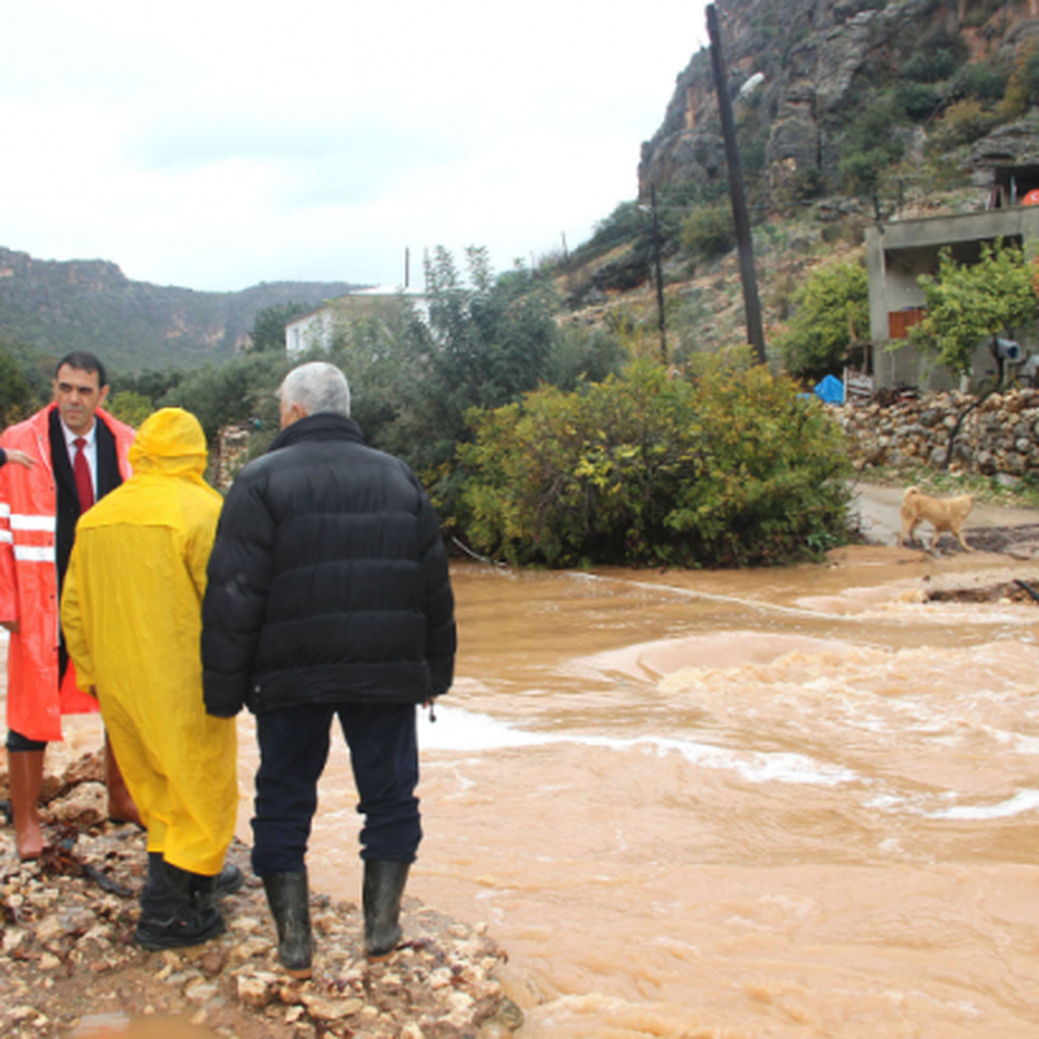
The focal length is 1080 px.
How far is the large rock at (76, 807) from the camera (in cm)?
418.4
